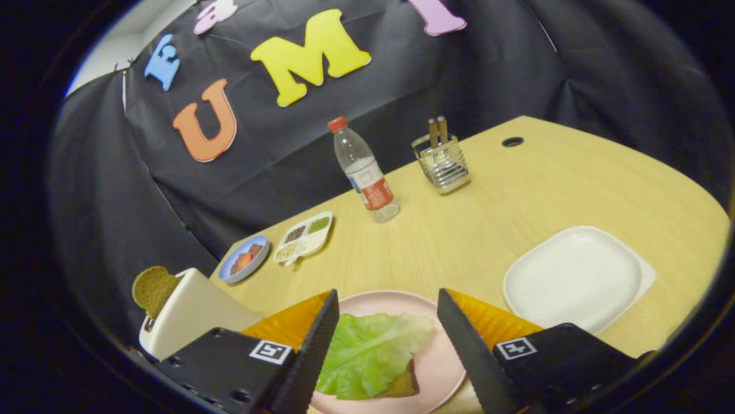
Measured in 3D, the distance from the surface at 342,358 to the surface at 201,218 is 96.9 centimetres.
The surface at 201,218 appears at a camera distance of 83.3 centimetres.
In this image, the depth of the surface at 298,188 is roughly 83.5 centimetres.
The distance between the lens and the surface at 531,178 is 33.6 centimetres.
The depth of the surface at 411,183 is 55.8 centimetres.
